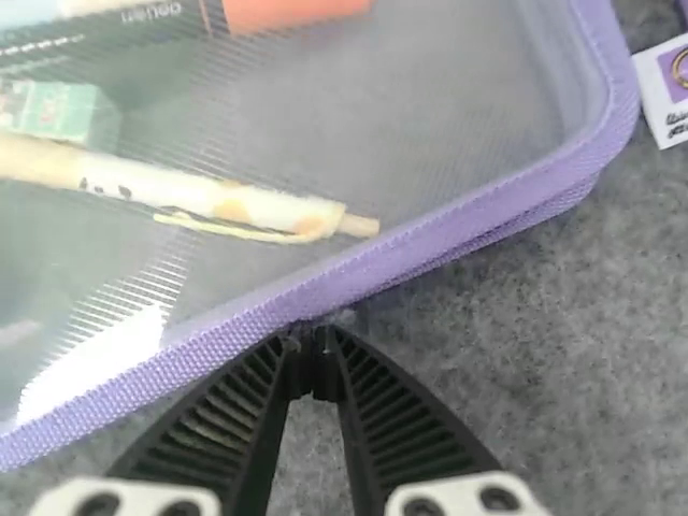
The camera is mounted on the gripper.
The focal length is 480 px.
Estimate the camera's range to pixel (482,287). 138 millimetres
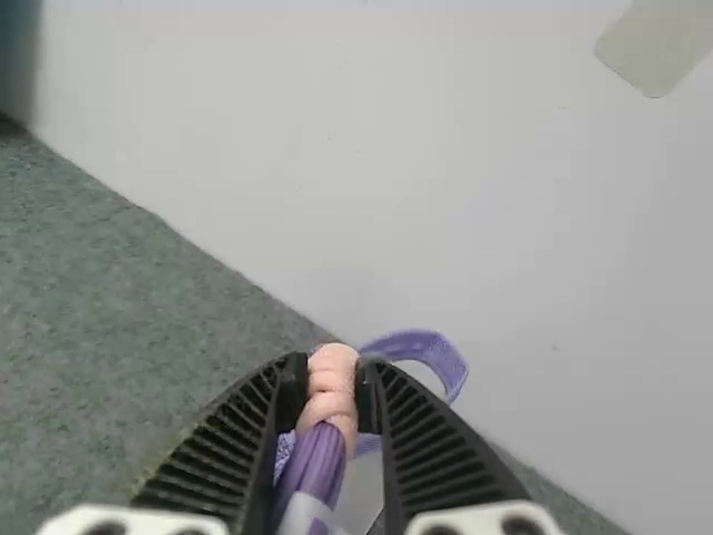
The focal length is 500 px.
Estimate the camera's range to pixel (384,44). 388 millimetres
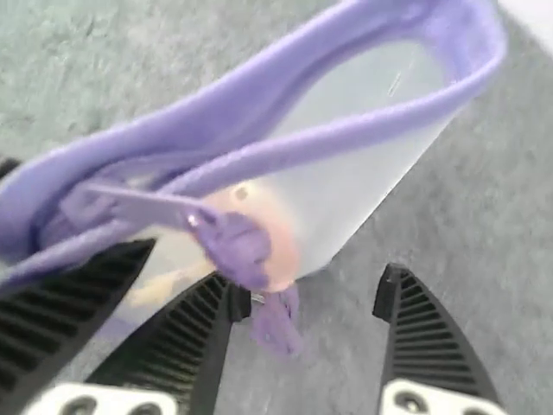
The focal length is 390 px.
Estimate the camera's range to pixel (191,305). 101 millimetres
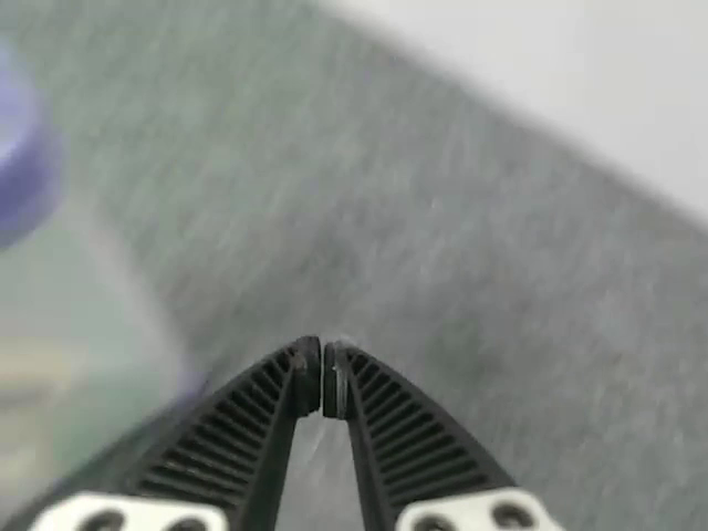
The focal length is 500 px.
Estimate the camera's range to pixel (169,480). 80 millimetres
